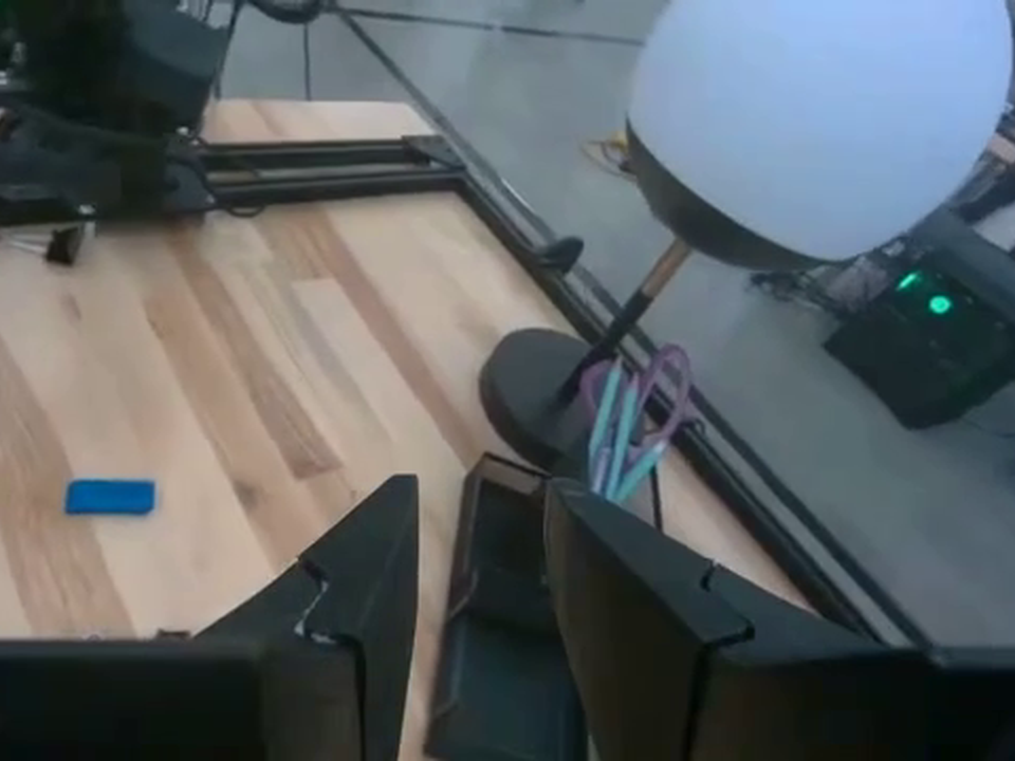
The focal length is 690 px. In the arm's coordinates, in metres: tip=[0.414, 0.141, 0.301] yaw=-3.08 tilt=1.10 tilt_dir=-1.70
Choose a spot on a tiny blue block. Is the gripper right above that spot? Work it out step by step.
Tiny blue block: at (100, 495)
Where the gripper would land: below the picture
Offset right in the picture ≈ -0.099 m
Offset up in the picture ≈ 0.162 m
Picture right, in the arm's axes = (cos(yaw), sin(yaw)) = (cos(-3.08), sin(-3.08)) = (-0.998, -0.062)
Picture up, in the arm's axes = (-sin(yaw), cos(yaw)) = (0.062, -0.998)
Move = offset right * picture right + offset up * picture up = -0.099 * (-0.998, -0.062) + 0.162 * (0.062, -0.998) = (0.109, -0.156) m
Target = tip + move = (0.414, 0.141) + (0.109, -0.156) = (0.523, -0.015) m
Length of the move = sqrt(0.109^2 + (-0.156)^2) = 0.190 m
Lined up (within 0.02 m)? 0.190 >= 0.02, so no
